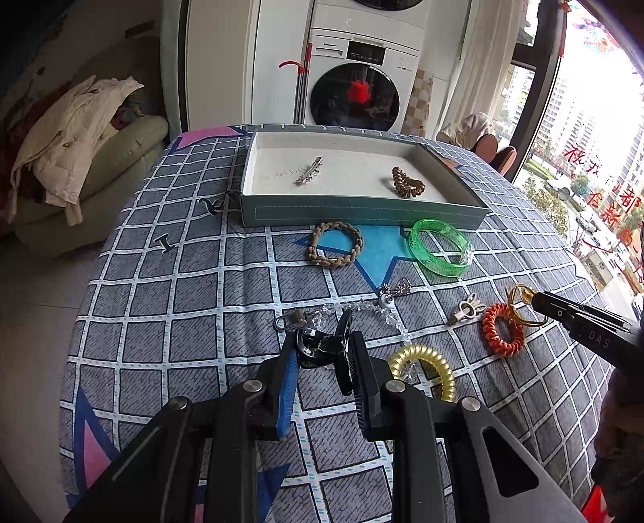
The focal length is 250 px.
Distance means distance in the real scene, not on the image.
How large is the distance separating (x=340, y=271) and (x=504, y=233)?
0.279 meters

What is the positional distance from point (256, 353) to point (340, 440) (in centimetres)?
7.6

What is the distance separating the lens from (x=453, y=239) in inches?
10.15

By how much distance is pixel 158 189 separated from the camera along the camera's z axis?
26.5 cm

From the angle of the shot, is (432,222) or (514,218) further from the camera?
(514,218)

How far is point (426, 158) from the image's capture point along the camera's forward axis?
1.224ft

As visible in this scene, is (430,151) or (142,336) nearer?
(142,336)

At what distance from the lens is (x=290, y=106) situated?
3.661 ft

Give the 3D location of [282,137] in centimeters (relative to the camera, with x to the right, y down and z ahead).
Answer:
(-6.7, -22.0, 35.0)

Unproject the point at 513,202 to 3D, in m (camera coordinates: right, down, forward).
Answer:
(0.389, -0.150, 0.389)

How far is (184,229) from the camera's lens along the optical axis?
221 millimetres

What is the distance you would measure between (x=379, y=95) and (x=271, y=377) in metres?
1.461

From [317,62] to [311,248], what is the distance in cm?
125.9

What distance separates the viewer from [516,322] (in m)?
0.185

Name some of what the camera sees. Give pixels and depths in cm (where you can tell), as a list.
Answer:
- yellow coil hair tie [427, 370]
- checked worktop [161, 322]: 15.6 cm
- clear bead chain [390, 316]
- black hair clip [322, 345]: 11.9 cm

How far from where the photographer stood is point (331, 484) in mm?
103

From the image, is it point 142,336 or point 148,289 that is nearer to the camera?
point 142,336

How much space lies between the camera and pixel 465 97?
3.057 ft
